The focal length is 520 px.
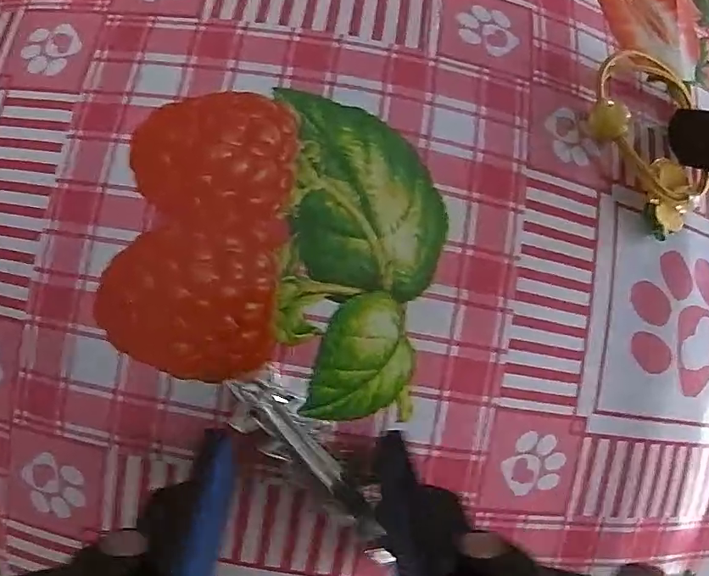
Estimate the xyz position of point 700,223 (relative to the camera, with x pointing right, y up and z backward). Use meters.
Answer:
(0.114, 0.022, -0.143)

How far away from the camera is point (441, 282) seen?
13.2 cm

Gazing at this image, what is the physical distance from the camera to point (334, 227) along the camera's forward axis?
129 mm

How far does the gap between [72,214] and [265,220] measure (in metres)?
0.05

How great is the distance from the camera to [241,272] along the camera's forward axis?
0.13 m

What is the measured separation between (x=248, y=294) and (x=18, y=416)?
0.236 feet

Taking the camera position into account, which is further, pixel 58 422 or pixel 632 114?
pixel 632 114

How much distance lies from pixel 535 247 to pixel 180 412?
4.02 inches

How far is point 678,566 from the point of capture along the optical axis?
133 mm

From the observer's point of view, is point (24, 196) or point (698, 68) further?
point (698, 68)

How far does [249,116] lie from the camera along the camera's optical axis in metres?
0.13

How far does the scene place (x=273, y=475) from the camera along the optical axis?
0.12 m

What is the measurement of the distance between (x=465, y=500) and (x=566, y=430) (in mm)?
34

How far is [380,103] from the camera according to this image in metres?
0.14

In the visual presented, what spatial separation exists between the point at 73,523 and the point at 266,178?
0.11 metres

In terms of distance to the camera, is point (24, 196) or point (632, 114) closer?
point (24, 196)

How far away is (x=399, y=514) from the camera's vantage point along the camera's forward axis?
0.09 m

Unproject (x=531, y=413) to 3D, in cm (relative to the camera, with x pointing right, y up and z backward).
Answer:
(4.8, -3.3, -13.1)

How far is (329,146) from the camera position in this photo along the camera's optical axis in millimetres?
131

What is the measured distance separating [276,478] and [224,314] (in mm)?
43

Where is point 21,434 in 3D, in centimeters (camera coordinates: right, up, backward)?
(-8.8, -3.9, -11.5)
